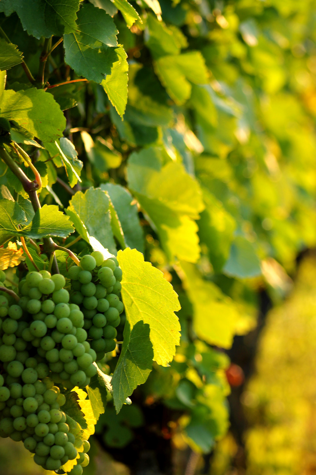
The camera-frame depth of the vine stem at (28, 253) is 0.563 m.
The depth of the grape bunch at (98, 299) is 0.563 m.
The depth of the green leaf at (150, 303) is 0.593 m.
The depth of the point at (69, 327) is 0.532 m.
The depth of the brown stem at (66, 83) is 0.655 m.
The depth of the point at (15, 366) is 0.535 m.
